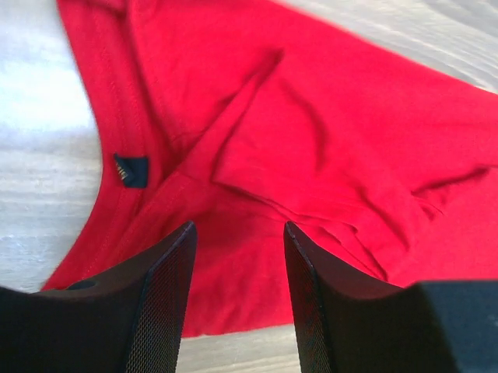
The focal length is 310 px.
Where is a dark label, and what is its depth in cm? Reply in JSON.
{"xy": [131, 172], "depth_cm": 15.6}
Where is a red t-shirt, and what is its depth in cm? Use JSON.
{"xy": [327, 125], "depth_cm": 18.8}
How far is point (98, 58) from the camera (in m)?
0.14
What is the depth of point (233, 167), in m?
0.17
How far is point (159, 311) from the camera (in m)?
0.09
